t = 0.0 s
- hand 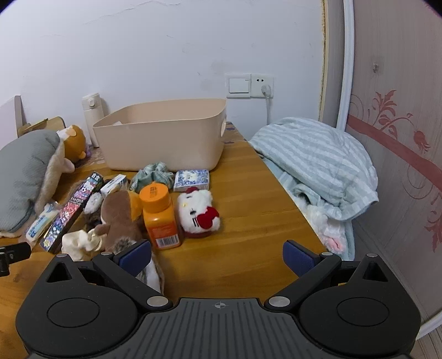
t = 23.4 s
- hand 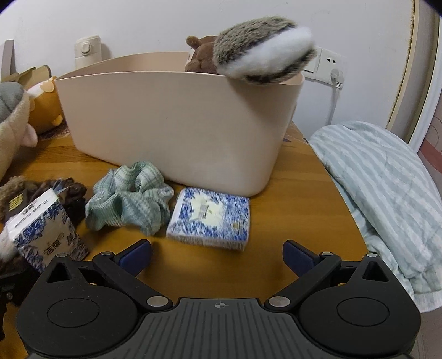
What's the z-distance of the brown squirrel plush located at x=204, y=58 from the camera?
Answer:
0.138 meters
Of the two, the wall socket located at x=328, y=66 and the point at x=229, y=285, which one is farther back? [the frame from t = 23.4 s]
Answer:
the wall socket located at x=328, y=66
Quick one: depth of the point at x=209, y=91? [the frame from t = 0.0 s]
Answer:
0.641 meters
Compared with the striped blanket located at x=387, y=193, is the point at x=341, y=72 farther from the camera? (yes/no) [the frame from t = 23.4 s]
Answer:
yes
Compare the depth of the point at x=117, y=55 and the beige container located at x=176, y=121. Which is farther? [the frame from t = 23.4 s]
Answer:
the point at x=117, y=55
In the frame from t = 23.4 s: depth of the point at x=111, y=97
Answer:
0.153 meters
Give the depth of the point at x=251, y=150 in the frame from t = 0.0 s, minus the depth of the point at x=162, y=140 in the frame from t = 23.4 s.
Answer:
0.334 meters
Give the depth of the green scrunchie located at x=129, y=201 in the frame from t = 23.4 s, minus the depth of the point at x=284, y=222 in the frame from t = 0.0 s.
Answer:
-0.172 meters
